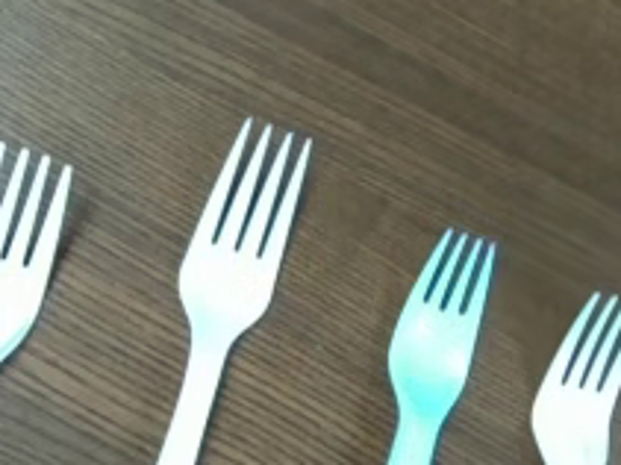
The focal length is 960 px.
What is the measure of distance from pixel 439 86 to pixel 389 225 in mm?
49

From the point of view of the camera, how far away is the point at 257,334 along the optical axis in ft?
0.93

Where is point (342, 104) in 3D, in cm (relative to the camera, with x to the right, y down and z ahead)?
(1.0, -4.1, 29.9)

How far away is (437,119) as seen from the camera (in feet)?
1.00

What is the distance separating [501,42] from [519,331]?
9.5 cm

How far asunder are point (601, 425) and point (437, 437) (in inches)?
2.16

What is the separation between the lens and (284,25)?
0.973ft

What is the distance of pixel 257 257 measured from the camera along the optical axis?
28.3 centimetres

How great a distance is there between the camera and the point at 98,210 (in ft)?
0.91

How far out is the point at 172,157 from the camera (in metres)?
0.28

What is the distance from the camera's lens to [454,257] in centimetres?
30.0

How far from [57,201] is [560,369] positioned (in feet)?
0.53

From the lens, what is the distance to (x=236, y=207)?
0.28 m

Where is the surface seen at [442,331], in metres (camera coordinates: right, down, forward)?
(0.040, 0.029, 0.293)

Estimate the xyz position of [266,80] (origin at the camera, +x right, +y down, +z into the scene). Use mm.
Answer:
(-14, -47, 293)

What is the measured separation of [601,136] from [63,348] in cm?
18.6

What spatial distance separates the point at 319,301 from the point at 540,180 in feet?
0.28

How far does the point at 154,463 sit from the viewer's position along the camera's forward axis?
27.2 cm
